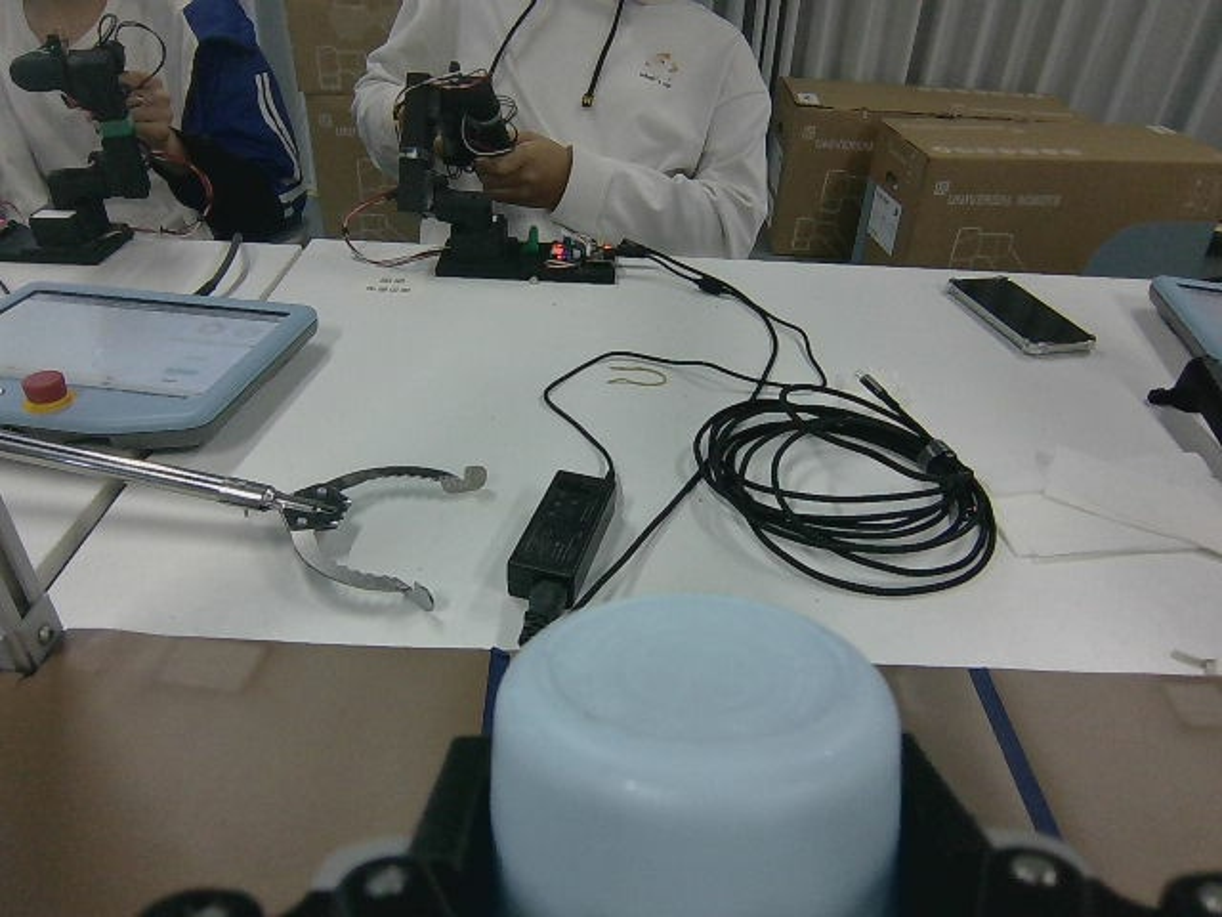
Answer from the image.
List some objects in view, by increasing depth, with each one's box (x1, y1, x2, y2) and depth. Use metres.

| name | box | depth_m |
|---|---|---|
| black power adapter | [508, 470, 615, 646] | 0.570 |
| metal reacher grabber tool | [0, 430, 487, 611] | 0.598 |
| coiled black cable | [693, 386, 995, 596] | 0.642 |
| smartphone | [947, 277, 1096, 355] | 0.936 |

